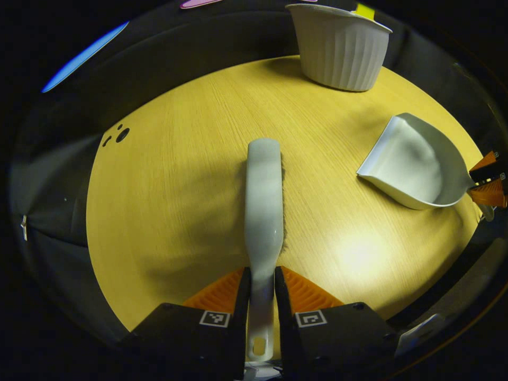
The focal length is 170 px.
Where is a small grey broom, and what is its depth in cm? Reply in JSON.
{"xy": [264, 186], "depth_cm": 14.4}
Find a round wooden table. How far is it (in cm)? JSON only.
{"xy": [174, 186], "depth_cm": 23.8}
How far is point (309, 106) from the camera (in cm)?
25.7
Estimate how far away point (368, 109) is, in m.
0.238
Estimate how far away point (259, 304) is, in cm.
11.1
